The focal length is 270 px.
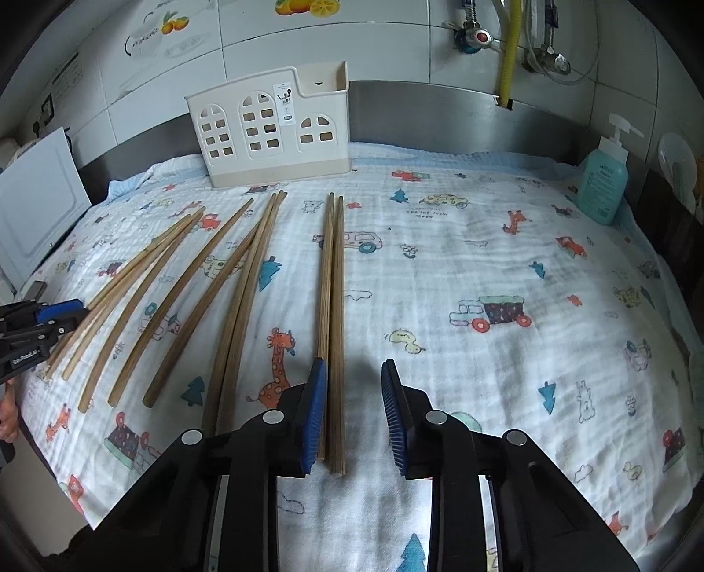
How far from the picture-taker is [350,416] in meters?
0.12

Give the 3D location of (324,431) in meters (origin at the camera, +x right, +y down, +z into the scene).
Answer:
(-0.013, 0.062, 0.116)

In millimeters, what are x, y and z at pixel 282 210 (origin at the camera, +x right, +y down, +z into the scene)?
(-68, -87, 250)

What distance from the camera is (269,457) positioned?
0.06m

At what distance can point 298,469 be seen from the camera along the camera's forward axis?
6.2 cm

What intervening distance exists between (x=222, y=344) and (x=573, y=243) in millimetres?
318

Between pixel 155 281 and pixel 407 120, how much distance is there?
0.39 meters

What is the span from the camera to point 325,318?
15.8cm

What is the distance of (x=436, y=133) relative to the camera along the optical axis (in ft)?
1.15

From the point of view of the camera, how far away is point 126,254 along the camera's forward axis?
0.23 meters

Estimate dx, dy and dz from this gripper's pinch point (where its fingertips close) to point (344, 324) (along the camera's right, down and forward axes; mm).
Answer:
(-5, -22, 29)

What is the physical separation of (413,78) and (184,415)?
483mm

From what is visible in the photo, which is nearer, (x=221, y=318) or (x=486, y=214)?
(x=221, y=318)

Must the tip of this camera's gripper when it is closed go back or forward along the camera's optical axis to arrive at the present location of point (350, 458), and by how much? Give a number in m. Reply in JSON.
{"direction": "back", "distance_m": 0.023}

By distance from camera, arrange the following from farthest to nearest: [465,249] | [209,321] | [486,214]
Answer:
1. [486,214]
2. [465,249]
3. [209,321]

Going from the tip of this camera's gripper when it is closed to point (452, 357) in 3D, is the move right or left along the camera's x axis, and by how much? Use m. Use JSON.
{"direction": "right", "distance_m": 0.054}

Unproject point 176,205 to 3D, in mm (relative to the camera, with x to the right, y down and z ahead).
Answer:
(-236, -127, 296)

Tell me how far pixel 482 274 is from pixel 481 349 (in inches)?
2.53

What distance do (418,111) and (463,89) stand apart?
83mm

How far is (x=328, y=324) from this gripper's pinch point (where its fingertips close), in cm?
3.8

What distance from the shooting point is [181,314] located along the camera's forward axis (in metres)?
0.17

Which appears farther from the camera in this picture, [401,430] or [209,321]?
[209,321]

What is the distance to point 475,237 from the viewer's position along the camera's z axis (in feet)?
0.68

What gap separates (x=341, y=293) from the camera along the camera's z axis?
0.17 m

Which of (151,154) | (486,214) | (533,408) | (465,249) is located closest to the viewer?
(533,408)

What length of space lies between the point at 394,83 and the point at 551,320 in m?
0.37

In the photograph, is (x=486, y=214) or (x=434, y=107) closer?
(x=486, y=214)
